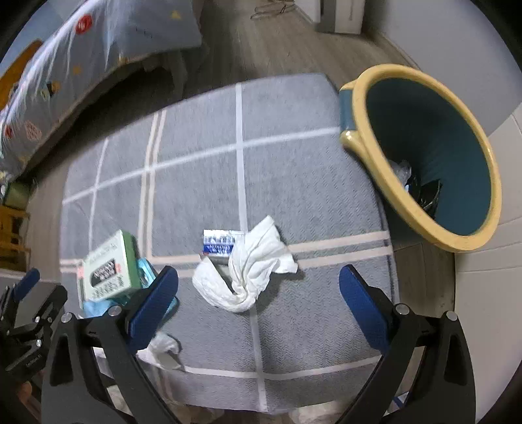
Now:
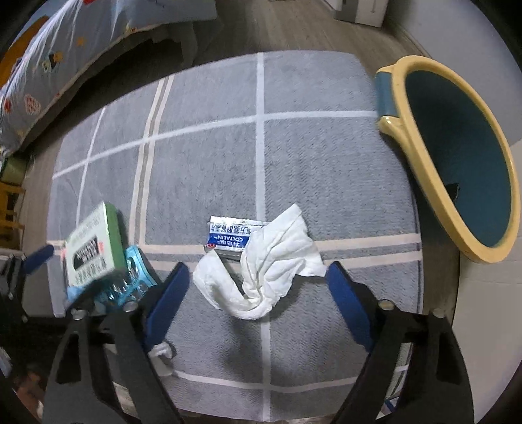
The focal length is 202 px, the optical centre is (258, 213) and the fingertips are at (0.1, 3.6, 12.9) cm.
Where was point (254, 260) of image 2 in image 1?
[238, 262]
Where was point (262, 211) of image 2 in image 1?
[245, 223]
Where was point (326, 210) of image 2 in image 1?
[297, 219]
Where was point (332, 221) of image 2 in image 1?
[302, 227]
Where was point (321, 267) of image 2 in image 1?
[294, 266]
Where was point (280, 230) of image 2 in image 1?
[257, 237]
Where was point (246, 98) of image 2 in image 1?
[227, 128]
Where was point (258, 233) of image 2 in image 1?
[241, 241]
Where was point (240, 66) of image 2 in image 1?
[222, 98]
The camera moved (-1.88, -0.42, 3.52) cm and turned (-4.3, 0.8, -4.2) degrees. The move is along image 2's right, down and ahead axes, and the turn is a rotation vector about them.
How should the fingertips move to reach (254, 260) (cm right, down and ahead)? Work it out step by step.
Same point in image 1: (238, 262)
Lens distortion: small
Corrected for the turn = (238, 262) rotated by (4.3, -0.8, 4.2) degrees = (233, 245)
Shift in x = 233 - 254 = -21 px
Pixels from centre = 233 - 258 = -25 px
Depth = (focal length · move right - pixels from centre · move ahead) / shift = (202 · (-1.88) - (-25) · 3.52) / (-21) = (-379.76 - (-88)) / (-21) = -291.76 / (-21) = 13.9 cm
Right of the camera = (x - centre x) · depth / focal length = (254 - 258) · 13.9 / 202 = -0.3 cm
Down from the camera = (y - centre y) · depth / focal length = (260 - 213) · 13.9 / 202 = 3.2 cm
Offset = (right, down, depth) - fingertips = (-0.3, 3.2, 13.9) - (0.1, 3.6, 12.9) = (-0.4, -0.4, 1.0) cm
Between the fingers? maybe
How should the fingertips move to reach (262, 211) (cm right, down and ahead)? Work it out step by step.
Same point in image 1: (245, 223)
Lens distortion: small
Corrected for the turn = (245, 223) rotated by (4.3, -0.8, 4.2) degrees = (242, 207)
Shift in x = 242 - 262 = -20 px
Pixels from centre = 242 - 258 = -16 px
Depth = (focal length · move right - pixels from centre · move ahead) / shift = (202 · (-1.88) - (-16) · 3.52) / (-20) = (-379.76 - (-56.32)) / (-20) = -323.44 / (-20) = 16.2 cm
Right of the camera = (x - centre x) · depth / focal length = (262 - 258) · 16.2 / 202 = 0.3 cm
Down from the camera = (y - centre y) · depth / focal length = (211 - 213) · 16.2 / 202 = -0.2 cm
Offset = (right, down, depth) - fingertips = (0.3, -0.2, 16.2) - (0.1, 3.6, 12.9) = (0.2, -3.8, 3.3) cm
Between the fingers? no
